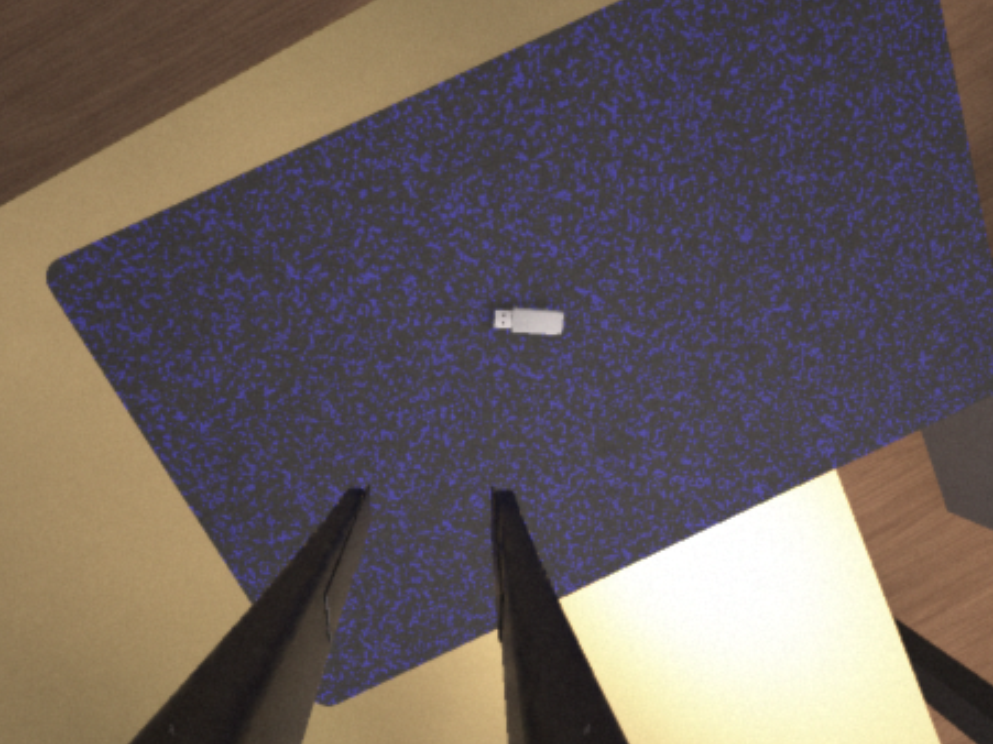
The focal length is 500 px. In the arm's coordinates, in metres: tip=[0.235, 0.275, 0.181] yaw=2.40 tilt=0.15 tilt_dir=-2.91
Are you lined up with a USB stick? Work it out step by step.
USB stick: at (529, 320)
Where the gripper would land: (428, 377)
Error right in the image: about 0.068 m
Error up in the image: about 0.041 m
Image right, in the arm's axes = (cos(yaw), sin(yaw)) = (cos(2.40), sin(2.40)) = (-0.737, 0.675)
Image up, in the arm's axes = (-sin(yaw), cos(yaw)) = (-0.675, -0.737)
Move = error right * image right + error up * image up = 0.068 * (-0.737, 0.675) + 0.041 * (-0.675, -0.737) = (-0.078, 0.016) m
Target = tip + move = (0.235, 0.275) + (-0.078, 0.016) = (0.157, 0.291) m
Length of the move = sqrt((-0.078)^2 + 0.016^2) = 0.080 m
Lined up (within 0.02 m)? 0.080 >= 0.02, so no
